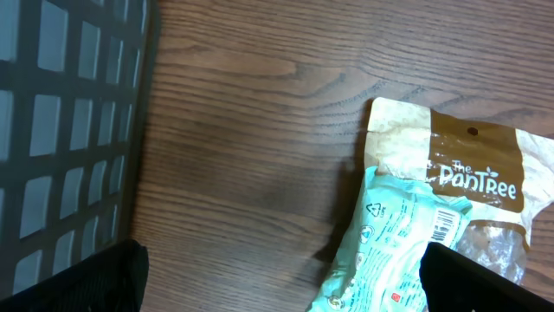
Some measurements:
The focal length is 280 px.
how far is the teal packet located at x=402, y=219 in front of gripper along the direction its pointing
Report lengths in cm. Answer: Roughly 7.3 cm
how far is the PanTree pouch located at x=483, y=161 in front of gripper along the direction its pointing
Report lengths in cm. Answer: Roughly 10.4 cm
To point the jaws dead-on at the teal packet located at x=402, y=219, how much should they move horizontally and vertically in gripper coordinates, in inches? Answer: Right: 3.2 in / down: 1.7 in
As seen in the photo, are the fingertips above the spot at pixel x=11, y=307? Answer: Yes
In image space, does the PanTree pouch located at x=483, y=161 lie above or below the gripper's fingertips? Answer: Above
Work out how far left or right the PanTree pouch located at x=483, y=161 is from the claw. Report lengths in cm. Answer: Right: 14.5 cm
